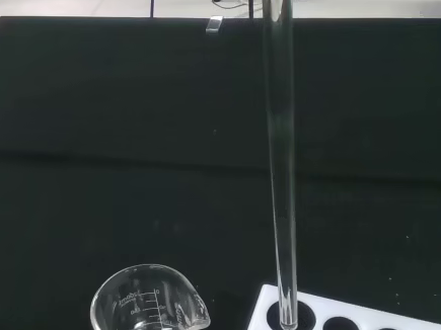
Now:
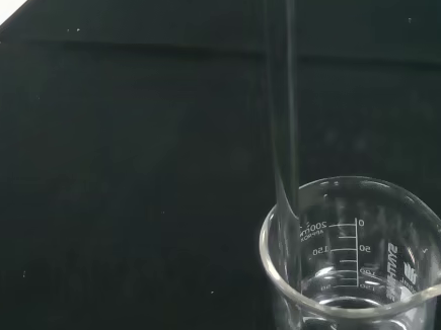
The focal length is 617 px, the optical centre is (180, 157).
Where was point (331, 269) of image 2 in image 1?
[144, 322]
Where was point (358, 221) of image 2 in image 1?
[156, 290]
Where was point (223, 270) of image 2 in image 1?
[78, 329]
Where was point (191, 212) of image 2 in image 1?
[54, 287]
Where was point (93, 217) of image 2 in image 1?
out of view
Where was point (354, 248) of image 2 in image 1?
[156, 307]
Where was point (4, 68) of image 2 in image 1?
out of view
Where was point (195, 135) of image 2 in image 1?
[57, 226]
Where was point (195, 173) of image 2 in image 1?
[57, 257]
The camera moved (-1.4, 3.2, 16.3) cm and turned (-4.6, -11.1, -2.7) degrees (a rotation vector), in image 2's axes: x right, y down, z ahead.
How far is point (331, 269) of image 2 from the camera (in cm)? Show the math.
In image 1: (144, 322)
Lens distortion: small
With the camera's turn undone = (144, 322) rotated by (4.6, 11.1, 2.7) degrees = (257, 272)
Shift in x = 257 - 331 = -74 px
Pixels from centre = 257 - 180 = 77 px
Depth = (focal length * move right - pixels from centre * move ahead) / shift = (617 * (-1.4) - 77 * 16.3) / (-74) = (-863.8 - 1255.1) / (-74) = -2118.9 / (-74) = 28.6 cm
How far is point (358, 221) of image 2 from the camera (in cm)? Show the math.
In image 1: (156, 290)
Lens distortion: small
With the camera's turn undone = (156, 290) rotated by (4.6, 11.1, 2.7) degrees = (271, 241)
Shift in x = 271 - 358 = -87 px
Pixels from centre = 271 - 180 = 91 px
Depth = (focal length * move right - pixels from centre * move ahead) / shift = (617 * (-1.4) - 91 * 16.3) / (-87) = (-863.8 - 1483.3) / (-87) = -2347.1 / (-87) = 27.0 cm
